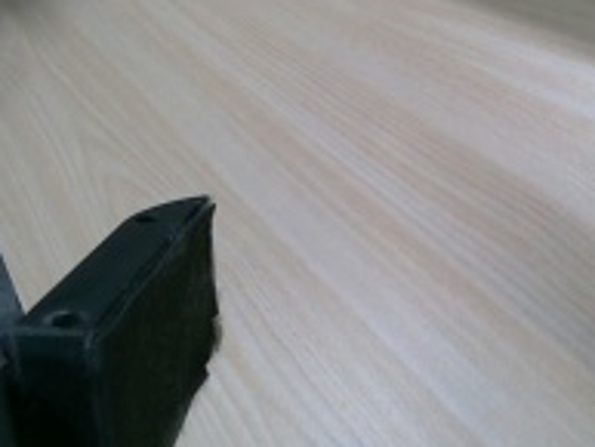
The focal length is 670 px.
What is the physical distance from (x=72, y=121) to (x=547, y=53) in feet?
0.841

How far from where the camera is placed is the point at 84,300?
0.073 m

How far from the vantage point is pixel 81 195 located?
32.3cm

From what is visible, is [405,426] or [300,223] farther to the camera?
[300,223]

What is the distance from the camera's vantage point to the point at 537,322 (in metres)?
0.158

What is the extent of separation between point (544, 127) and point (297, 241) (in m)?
0.087

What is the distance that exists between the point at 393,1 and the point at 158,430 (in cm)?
18.9

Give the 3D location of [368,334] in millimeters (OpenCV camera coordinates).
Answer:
(20, 31, 190)

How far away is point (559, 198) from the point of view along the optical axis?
16.4cm

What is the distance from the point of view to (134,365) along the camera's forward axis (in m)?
0.075

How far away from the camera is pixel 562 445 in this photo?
144mm

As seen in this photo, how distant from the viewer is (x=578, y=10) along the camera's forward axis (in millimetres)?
179

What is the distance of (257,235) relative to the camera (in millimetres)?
234

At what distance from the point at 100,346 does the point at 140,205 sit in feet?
0.742

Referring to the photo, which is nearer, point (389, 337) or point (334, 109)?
point (389, 337)

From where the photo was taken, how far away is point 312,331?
0.667ft

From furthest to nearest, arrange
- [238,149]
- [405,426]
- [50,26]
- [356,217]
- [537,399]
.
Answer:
[50,26]
[238,149]
[356,217]
[405,426]
[537,399]

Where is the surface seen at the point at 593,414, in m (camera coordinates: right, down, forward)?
(0.065, 0.042, 0.142)

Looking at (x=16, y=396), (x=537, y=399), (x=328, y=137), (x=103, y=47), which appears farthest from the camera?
(x=103, y=47)

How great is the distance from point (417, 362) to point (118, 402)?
117mm

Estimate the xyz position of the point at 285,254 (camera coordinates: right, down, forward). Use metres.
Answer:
(-0.003, 0.010, 0.222)

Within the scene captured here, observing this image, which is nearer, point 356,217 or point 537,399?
point 537,399
